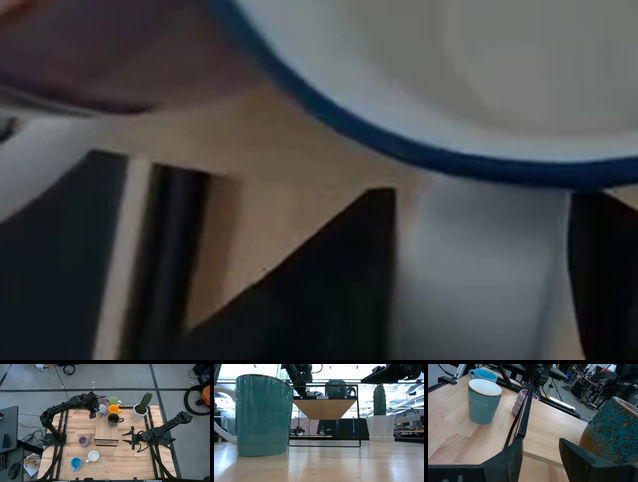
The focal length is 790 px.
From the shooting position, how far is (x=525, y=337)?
0.293ft

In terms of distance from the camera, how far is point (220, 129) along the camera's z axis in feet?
0.646

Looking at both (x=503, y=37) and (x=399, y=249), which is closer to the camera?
(x=399, y=249)

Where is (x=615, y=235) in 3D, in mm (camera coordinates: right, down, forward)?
(34, 7, 87)

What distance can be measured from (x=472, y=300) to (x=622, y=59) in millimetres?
51

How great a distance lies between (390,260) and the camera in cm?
9.1

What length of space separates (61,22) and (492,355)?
6.9 centimetres

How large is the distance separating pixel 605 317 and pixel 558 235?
11mm

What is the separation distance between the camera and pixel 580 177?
0.227 ft

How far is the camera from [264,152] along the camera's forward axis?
0.634ft

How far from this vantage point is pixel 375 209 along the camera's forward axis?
9.8 centimetres

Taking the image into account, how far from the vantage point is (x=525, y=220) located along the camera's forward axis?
8.8 centimetres

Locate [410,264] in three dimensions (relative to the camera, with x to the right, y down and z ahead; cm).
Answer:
(1.1, 1.0, 9.1)

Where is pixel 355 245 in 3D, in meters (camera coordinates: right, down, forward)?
(0.004, 0.007, 0.087)

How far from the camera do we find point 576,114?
0.379 ft

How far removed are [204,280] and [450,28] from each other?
259 millimetres

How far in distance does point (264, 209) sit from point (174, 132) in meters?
0.155

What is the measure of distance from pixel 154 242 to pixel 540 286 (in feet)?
0.921

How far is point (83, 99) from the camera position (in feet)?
0.423
